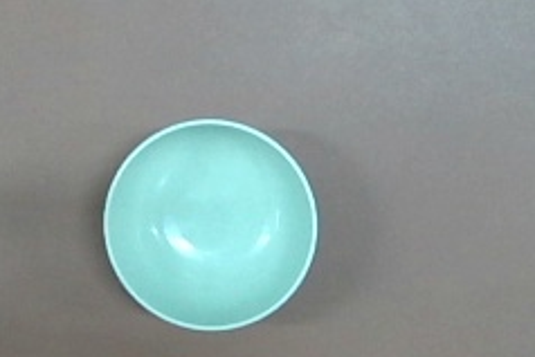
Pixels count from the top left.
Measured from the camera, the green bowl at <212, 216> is 591 mm away.
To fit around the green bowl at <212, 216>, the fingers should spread 138 mm.
